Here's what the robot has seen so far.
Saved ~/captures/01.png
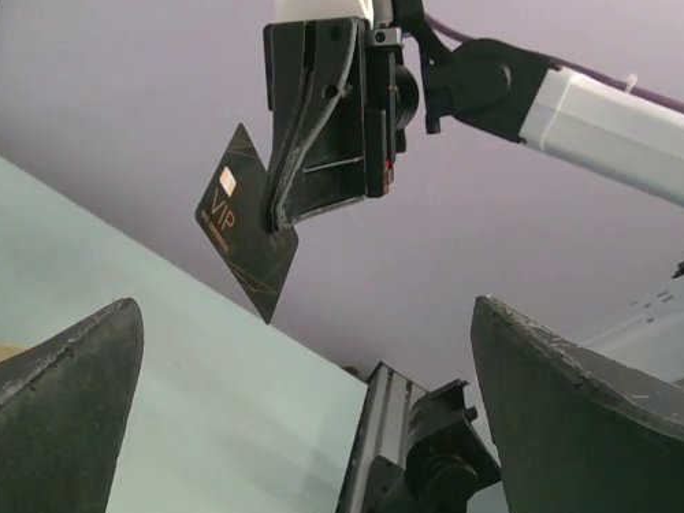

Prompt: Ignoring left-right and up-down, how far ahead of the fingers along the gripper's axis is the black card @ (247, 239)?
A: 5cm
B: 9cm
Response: B

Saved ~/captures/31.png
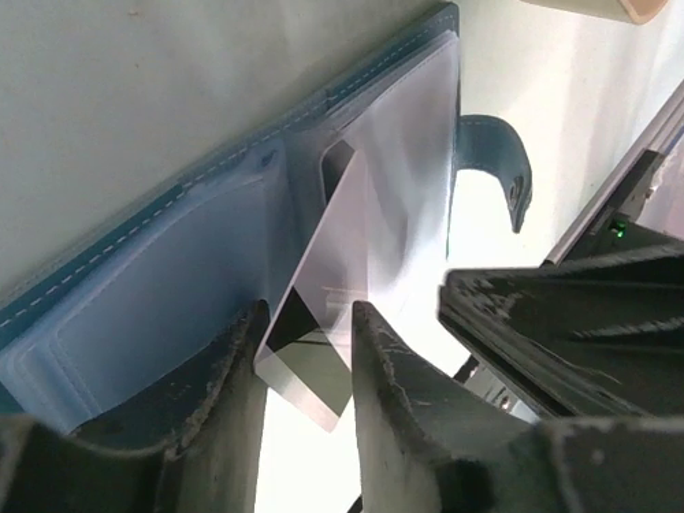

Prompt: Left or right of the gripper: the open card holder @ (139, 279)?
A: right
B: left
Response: B

